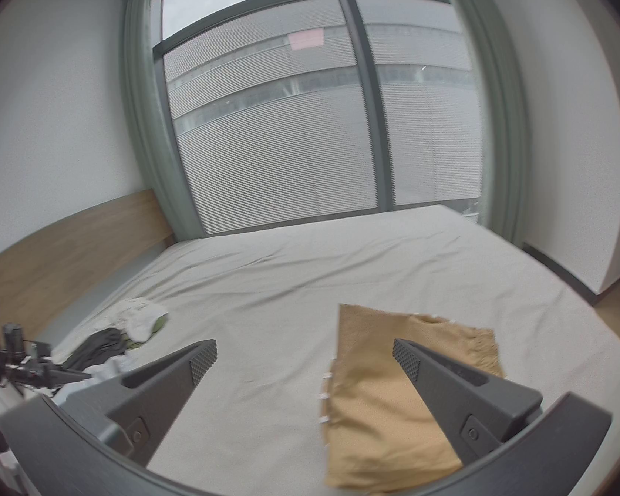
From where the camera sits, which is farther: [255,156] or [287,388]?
[255,156]

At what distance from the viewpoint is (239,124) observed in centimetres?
109.1

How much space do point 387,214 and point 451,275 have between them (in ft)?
2.067

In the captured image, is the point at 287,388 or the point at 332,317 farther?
the point at 332,317

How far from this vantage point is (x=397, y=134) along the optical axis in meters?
0.972

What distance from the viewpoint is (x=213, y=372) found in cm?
35.2

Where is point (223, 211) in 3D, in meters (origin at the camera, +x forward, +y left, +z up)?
(1.347, 0.645, 0.272)

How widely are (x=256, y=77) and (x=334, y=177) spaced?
2.797ft

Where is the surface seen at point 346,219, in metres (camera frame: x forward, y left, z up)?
(1.097, -0.209, 0.162)

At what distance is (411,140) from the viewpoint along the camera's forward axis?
97.3cm

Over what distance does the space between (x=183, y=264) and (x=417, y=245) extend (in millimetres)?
1136

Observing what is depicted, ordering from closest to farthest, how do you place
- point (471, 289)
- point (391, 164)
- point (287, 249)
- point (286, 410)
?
point (286, 410), point (471, 289), point (287, 249), point (391, 164)

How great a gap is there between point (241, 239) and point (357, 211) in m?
0.787

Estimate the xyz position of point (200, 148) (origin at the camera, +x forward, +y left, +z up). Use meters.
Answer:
(1.166, 0.787, 0.719)

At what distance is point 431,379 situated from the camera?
2.37 inches

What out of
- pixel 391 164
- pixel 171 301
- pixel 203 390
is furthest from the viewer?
pixel 391 164

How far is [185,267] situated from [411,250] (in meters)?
1.043

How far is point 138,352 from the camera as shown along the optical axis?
407mm

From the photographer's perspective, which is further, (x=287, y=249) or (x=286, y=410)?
(x=287, y=249)

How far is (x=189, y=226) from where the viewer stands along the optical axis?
1302 mm

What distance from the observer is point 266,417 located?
259 mm

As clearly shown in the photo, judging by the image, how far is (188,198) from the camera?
123.5 cm

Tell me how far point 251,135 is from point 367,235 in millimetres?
978
